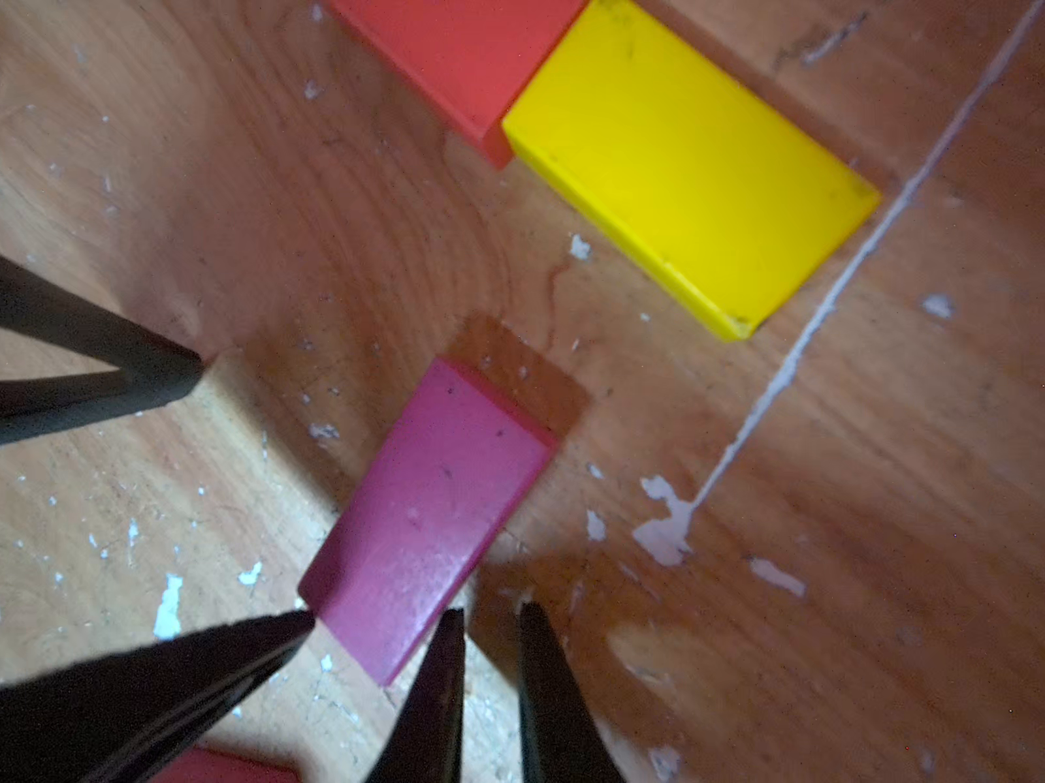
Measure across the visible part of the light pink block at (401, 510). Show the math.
Real size ~ 2.8 cm
Edge pixels: (361, 482), (475, 562)
Size in the image = sqrt((475 - 361)**2 + (562 - 482)**2) = 139 px
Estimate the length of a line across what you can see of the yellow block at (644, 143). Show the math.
Real size ~ 5.9 cm
Edge pixels: (543, 65), (810, 272)
Size in the image = sqrt((810 - 543)**2 + (272 - 65)**2) = 338 px
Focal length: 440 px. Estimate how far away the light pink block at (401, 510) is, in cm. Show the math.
Depth = focal length * real size / size in the image = 440 * 2.8 / 139 = 8.9 cm
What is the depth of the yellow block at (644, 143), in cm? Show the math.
Depth = focal length * real size / size in the image = 440 * 5.9 / 338 = 7.7 cm
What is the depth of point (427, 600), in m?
0.09
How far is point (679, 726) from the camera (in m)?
0.09
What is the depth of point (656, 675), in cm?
9.4
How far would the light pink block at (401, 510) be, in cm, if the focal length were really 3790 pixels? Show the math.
Depth = focal length * real size / size in the image = 3790 * 2.8 / 139 = 76.3 cm
